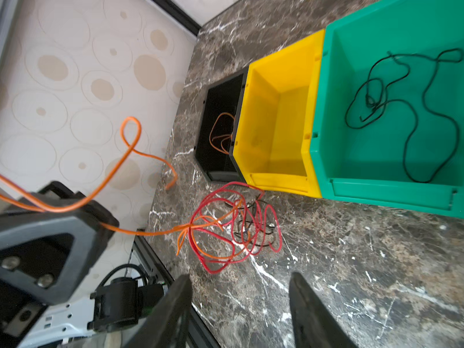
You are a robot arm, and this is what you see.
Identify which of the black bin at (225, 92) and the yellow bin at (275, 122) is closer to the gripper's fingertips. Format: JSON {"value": "yellow bin"}
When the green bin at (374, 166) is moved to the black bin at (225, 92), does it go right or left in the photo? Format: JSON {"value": "left"}
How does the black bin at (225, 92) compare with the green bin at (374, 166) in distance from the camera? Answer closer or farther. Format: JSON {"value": "farther"}
